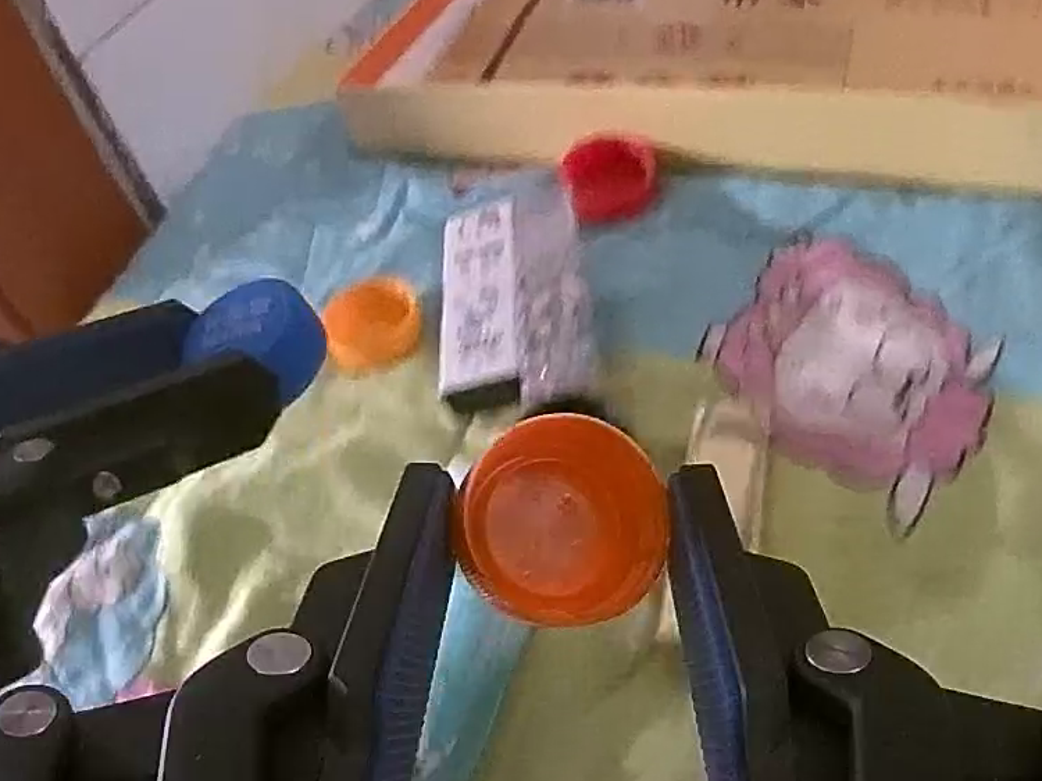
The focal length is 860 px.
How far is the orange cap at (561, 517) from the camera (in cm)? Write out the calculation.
Actual size ≈ 2.9 cm
Edges: (561, 413), (561, 628)
Size in pixels = 628 − 413 = 215 px
Distance from the camera = focal length × actual size / size in pixels = 860 × 2.9 / 215 = 11.6 cm
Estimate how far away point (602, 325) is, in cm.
24.3
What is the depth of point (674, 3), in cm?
35.8
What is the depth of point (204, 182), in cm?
36.3
